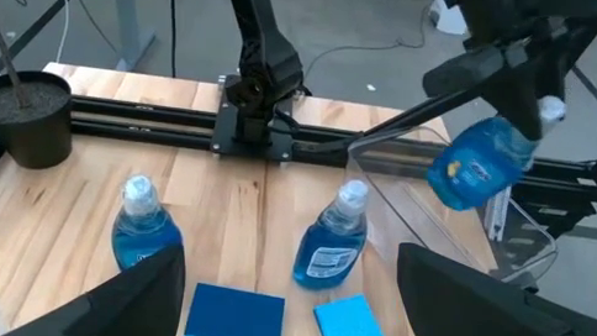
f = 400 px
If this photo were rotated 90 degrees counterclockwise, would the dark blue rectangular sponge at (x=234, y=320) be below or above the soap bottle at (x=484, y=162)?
Below.
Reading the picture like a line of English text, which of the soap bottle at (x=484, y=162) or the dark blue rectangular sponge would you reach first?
The dark blue rectangular sponge.
